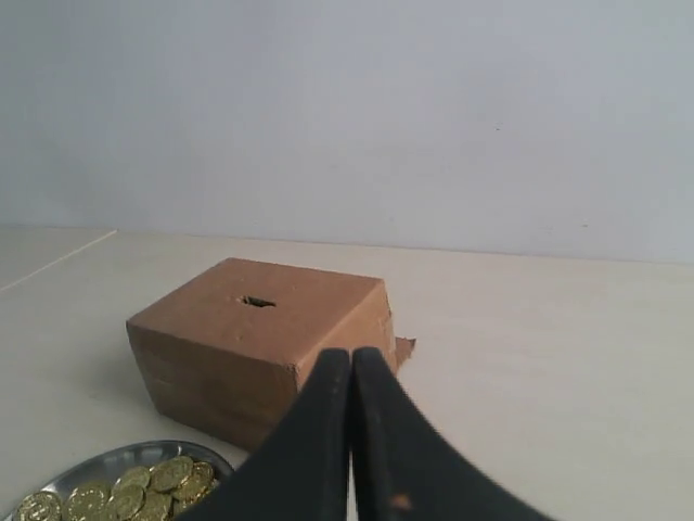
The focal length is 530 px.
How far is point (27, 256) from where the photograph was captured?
103.3 centimetres

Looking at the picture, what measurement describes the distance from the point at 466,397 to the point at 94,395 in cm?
38.8

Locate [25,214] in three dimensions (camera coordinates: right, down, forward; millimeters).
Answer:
(-729, -58, 1230)

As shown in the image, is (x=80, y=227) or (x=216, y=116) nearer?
(x=216, y=116)

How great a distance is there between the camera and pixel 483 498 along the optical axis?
6.4 centimetres

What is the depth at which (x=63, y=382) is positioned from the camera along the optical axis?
1.993ft

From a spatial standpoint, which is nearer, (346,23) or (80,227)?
(346,23)

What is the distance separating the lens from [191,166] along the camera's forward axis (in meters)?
0.920

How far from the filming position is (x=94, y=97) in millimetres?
951

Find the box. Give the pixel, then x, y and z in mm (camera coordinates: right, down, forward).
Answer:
[260,342], at (-65, 79, 409)

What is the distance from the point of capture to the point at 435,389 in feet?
1.621

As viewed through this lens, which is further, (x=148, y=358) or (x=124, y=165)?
(x=124, y=165)

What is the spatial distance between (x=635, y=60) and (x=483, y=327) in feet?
1.043

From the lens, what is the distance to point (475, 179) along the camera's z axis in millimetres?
695

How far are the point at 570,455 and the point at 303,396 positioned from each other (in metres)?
0.382

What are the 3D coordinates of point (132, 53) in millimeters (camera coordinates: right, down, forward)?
(-342, -299, 866)

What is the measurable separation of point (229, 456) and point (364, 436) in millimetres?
416

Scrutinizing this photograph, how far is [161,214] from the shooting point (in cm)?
101.4
